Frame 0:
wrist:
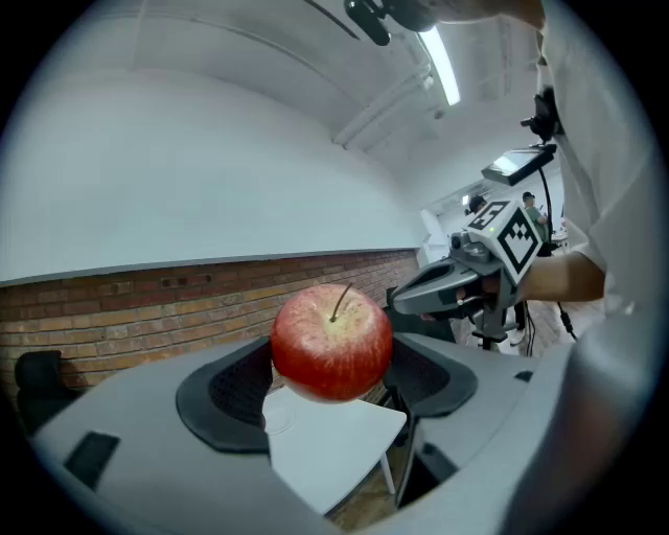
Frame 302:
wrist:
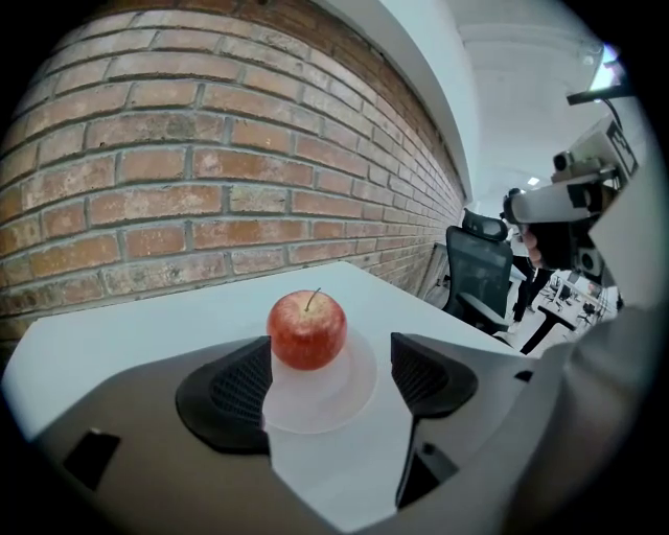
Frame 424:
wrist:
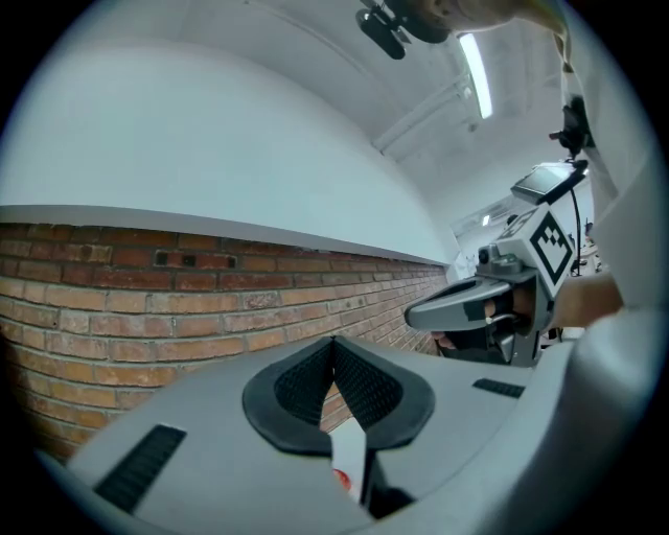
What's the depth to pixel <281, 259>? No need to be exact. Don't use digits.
fifty-two centimetres

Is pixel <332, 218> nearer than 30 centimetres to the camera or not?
no

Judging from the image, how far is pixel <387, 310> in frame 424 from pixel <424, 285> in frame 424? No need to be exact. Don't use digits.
eighty-nine centimetres

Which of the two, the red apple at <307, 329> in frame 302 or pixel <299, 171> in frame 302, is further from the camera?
pixel <299, 171> in frame 302

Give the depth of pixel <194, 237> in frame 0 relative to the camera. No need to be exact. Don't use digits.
forty-nine centimetres

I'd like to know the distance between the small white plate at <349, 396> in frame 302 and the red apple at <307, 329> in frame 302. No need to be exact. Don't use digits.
nine centimetres

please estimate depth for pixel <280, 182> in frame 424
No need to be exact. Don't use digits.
forty-four centimetres

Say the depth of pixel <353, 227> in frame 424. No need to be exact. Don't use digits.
sixty-three centimetres

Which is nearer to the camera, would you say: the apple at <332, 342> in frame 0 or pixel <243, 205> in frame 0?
the apple at <332, 342> in frame 0

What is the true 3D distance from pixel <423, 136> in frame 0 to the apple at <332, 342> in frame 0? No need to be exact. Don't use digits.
three hundred ninety-five centimetres

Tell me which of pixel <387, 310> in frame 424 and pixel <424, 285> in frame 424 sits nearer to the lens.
pixel <387, 310> in frame 424

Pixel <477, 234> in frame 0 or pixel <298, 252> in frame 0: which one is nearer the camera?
pixel <477, 234> in frame 0

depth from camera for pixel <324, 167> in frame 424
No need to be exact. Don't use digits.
sixty-four centimetres

